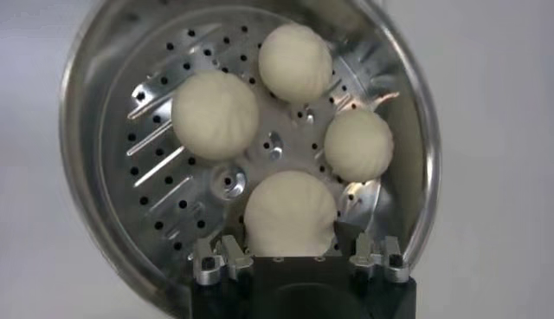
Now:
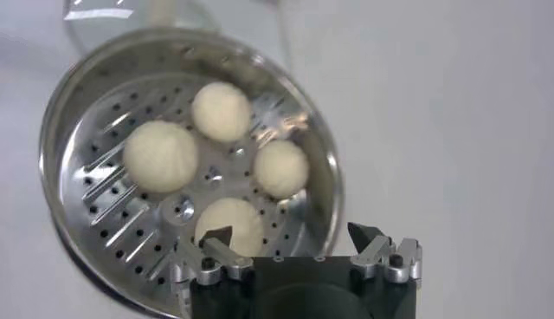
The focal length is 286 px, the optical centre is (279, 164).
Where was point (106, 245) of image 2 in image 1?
[145, 215]
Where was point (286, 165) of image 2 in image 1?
[365, 142]
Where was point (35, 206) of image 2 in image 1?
hidden
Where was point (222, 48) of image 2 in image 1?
out of view
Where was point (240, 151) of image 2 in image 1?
[310, 117]
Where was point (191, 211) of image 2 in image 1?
[242, 186]
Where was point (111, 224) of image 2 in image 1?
[152, 191]
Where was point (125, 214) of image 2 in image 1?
[169, 180]
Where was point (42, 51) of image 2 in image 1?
out of view
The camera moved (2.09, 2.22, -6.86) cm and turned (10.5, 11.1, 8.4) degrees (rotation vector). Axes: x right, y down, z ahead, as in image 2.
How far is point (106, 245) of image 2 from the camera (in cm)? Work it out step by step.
Same point in image 1: (145, 215)
Lens distortion: small
Corrected for the turn = (145, 215) rotated by (-10.5, -11.1, -8.4) degrees = (73, 310)
Shift in y = 310 − 245 = 65 px
Pixels from centre = 310 − 164 = 146 px
Depth = (focal length × move down − pixels from centre × move ahead) / shift = (286 × 2.22 − 146 × (-6.86)) / 65 = (634.92 − (-1001.56)) / 65 = 1636.48 / 65 = 25.2 cm
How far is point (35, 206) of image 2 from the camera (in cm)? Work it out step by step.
Same point in image 1: hidden, so can't triangulate
Depth ≈ 36.3 cm
